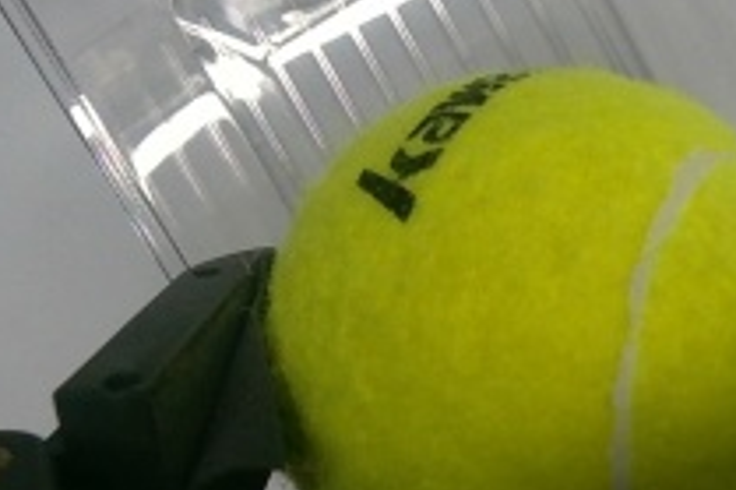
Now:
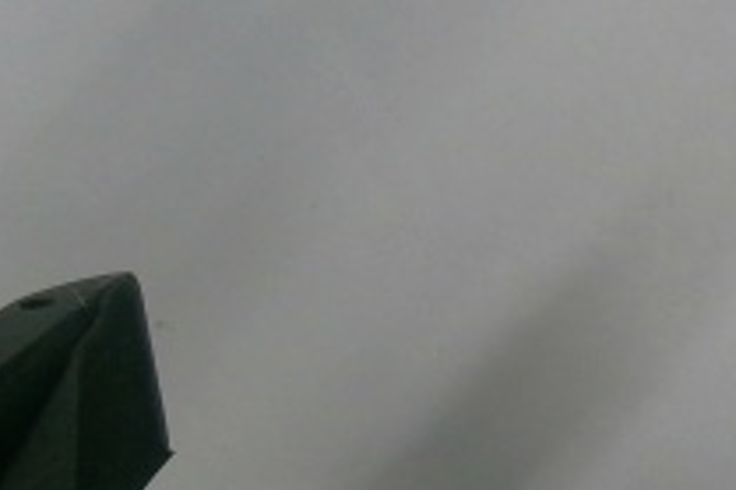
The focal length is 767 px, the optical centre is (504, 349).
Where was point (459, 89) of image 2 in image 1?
out of view
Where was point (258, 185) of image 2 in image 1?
out of view
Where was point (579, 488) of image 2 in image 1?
out of view
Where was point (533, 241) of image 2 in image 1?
out of view
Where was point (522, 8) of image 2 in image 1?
out of view
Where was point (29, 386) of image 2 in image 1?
on the gripper
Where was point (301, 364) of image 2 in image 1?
out of view
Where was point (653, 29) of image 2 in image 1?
out of view
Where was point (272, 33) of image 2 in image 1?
out of view
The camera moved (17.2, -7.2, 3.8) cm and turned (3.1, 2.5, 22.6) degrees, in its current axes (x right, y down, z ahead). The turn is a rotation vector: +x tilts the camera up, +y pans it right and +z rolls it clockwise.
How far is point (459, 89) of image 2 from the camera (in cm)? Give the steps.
Same point in image 1: out of view, so can't triangulate
Depth ~ 15.6 cm
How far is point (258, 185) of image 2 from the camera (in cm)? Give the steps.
Same point in image 1: out of view, so can't triangulate
Depth ~ 15.6 cm
